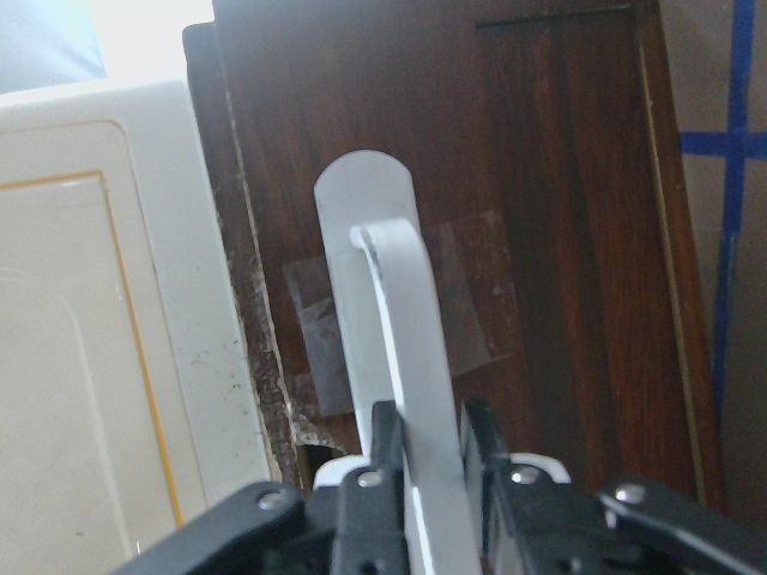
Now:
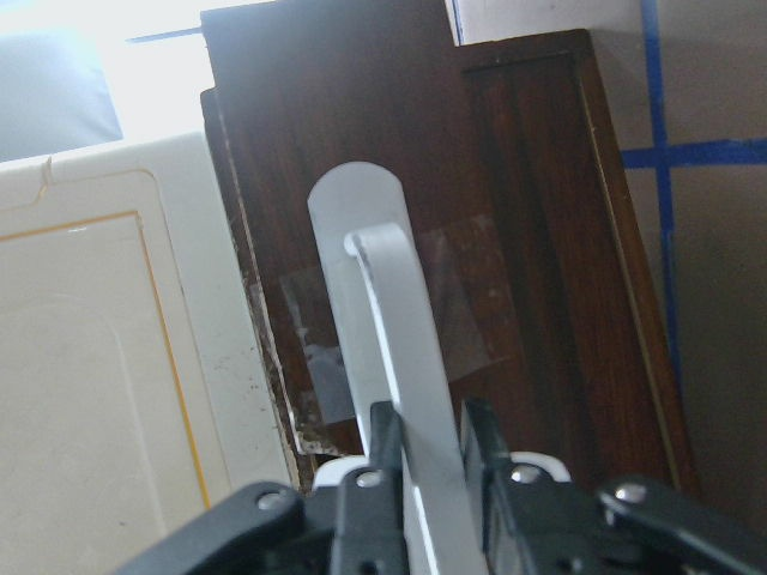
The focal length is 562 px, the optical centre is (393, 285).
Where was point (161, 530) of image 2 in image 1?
[124, 543]
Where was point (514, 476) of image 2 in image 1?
on the gripper
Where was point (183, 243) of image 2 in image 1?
[157, 214]
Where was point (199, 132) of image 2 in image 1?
[181, 80]
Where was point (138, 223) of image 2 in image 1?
[102, 186]
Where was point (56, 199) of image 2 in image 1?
[3, 151]
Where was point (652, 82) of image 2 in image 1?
[735, 52]
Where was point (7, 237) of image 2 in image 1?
out of view
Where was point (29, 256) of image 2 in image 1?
out of view
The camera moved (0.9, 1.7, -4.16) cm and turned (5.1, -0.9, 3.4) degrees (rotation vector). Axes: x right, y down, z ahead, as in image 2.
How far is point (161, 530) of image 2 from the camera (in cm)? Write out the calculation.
In image 1: (124, 543)
Lens distortion: small
With the camera's turn undone = (124, 543) rotated by (-5.1, 0.9, -3.4) degrees = (140, 620)
Shift in y = 620 − 530 = 90 px
Pixels from centre = 620 − 285 = 335 px
Depth = (focal length × move down − pixels from centre × move ahead) ÷ shift = (562 × 1.7 − 335 × (-4.16)) ÷ 90 = (955.4 − (-1393.6)) ÷ 90 = 2349 ÷ 90 = 26.1 cm
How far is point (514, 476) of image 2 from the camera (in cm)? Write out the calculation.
In image 1: it moves with the camera, so can't triangulate
Depth by eye ≈ 10.9 cm
